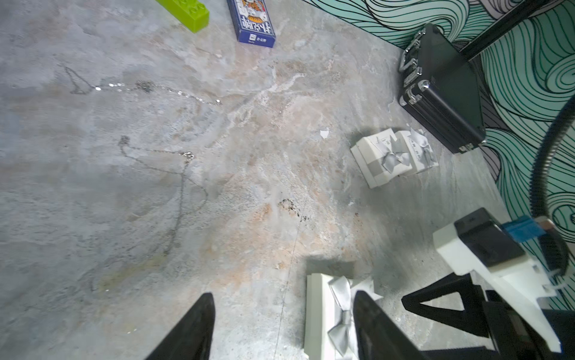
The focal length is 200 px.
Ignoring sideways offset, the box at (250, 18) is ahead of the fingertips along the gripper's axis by 32.5 cm.
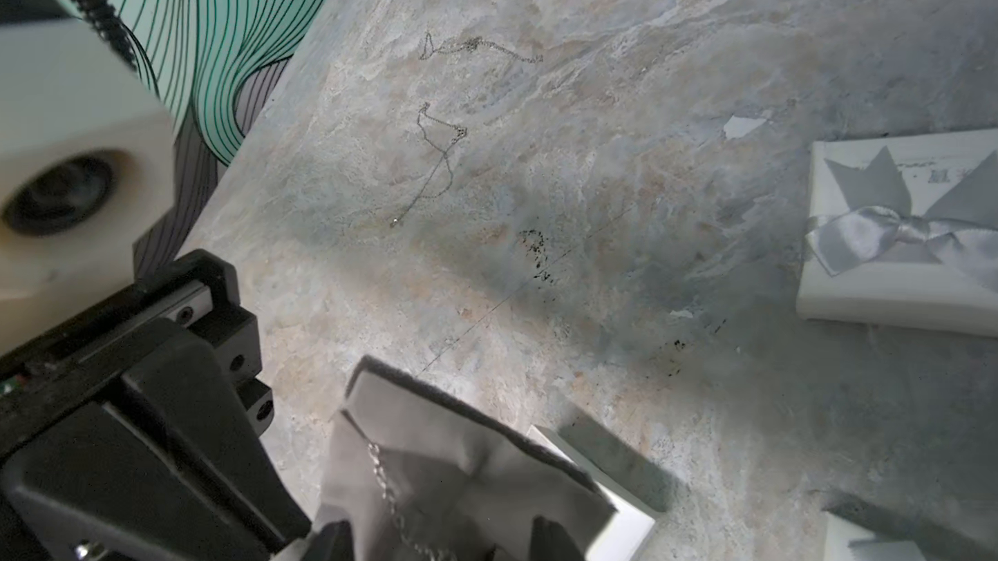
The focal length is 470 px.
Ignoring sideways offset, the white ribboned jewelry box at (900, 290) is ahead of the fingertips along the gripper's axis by 11.4 cm.
